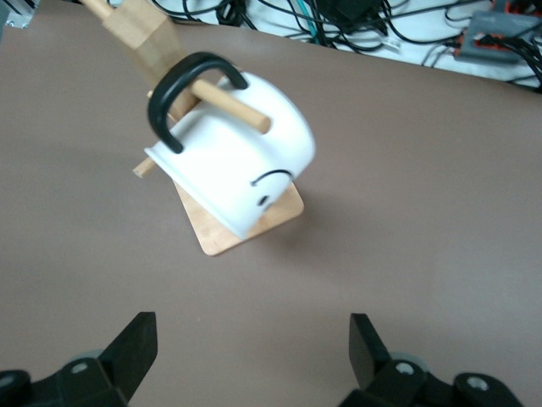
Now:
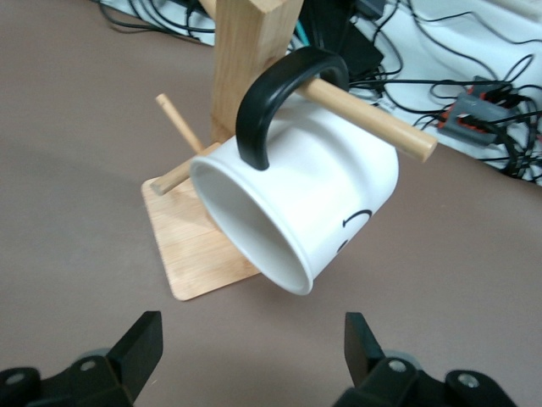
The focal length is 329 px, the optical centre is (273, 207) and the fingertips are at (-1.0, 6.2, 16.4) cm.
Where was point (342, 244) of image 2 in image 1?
[262, 199]
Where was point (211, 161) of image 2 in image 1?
[149, 151]
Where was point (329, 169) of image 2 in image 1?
[234, 143]
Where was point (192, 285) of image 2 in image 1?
[217, 242]
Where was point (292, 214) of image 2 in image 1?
[204, 182]
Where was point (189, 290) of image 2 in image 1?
[215, 246]
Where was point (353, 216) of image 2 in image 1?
[263, 176]
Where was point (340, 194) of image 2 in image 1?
[245, 161]
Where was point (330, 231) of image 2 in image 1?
[241, 192]
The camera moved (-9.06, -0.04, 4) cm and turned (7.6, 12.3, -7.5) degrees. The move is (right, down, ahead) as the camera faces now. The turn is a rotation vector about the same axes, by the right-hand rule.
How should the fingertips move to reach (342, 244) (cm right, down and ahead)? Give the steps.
Match in image 1: (262, 199)
Lens distortion: small
With the camera's turn undone = (262, 199) rotated by (-7.6, -12.3, 7.5) degrees = (188, 237)
Shift in x = 188 - 342 = -154 px
Pixels from centre = 188 - 273 = -85 px
Depth = (focal length * move right - pixels from centre * move ahead) / shift = (329 * (-9.06) - (-85) * 4) / (-154) = (-2980.74 - (-340)) / (-154) = -2640.74 / (-154) = 17.1 cm
Right of the camera = (x - centre x) * depth / focal length = (342 - 273) * 17.1 / 329 = 3.6 cm
Down from the camera = (y - centre y) * depth / focal length = (244 - 207) * 17.1 / 329 = 1.9 cm
Offset = (right, down, depth) - fingertips = (3.6, 1.9, 17.1) - (-1.0, 6.2, 16.4) = (4.6, -4.3, 0.7) cm
Between the fingers? no
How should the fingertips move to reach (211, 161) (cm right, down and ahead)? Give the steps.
Match in image 1: (149, 151)
Lens distortion: small
With the camera's turn undone = (149, 151) rotated by (-7.6, -12.3, 7.5) degrees = (70, 170)
Shift in x = 70 - 211 = -141 px
Pixels from centre = 70 - 273 = -203 px
Depth = (focal length * move right - pixels from centre * move ahead) / shift = (329 * (-9.06) - (-203) * 4) / (-141) = (-2980.74 - (-812)) / (-141) = -2168.74 / (-141) = 15.4 cm
Right of the camera = (x - centre x) * depth / focal length = (211 - 273) * 15.4 / 329 = -2.9 cm
Down from the camera = (y - centre y) * depth / focal length = (161 - 207) * 15.4 / 329 = -2.2 cm
Offset = (right, down, depth) - fingertips = (-2.9, -2.2, 15.4) - (-1.0, 6.2, 16.4) = (-1.9, -8.4, -1.0) cm
Between the fingers? no
